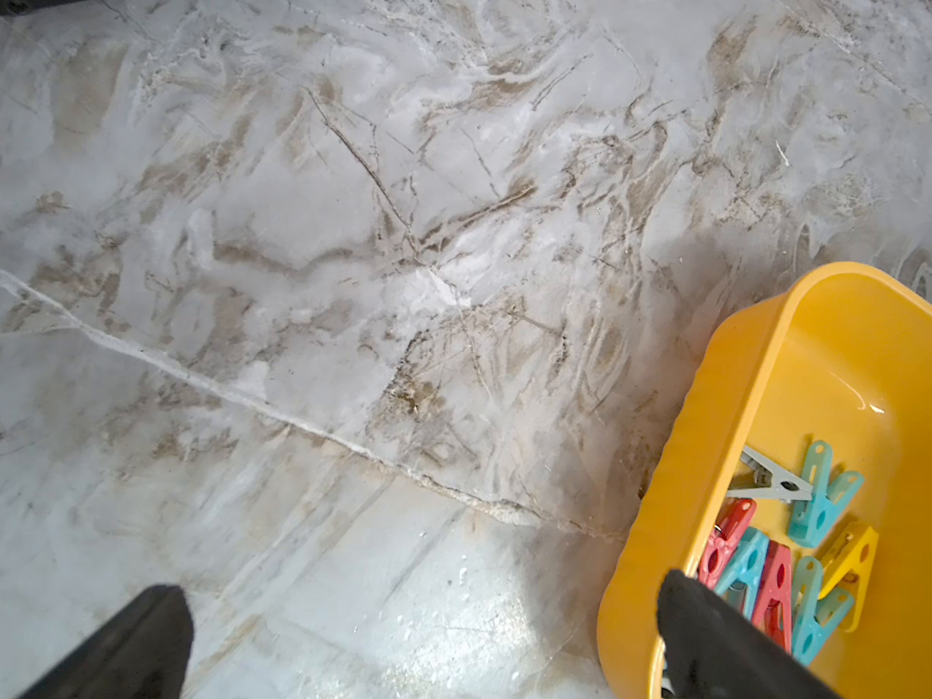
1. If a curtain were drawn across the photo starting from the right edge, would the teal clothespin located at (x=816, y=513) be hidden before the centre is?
yes
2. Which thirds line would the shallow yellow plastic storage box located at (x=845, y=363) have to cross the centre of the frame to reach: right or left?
left
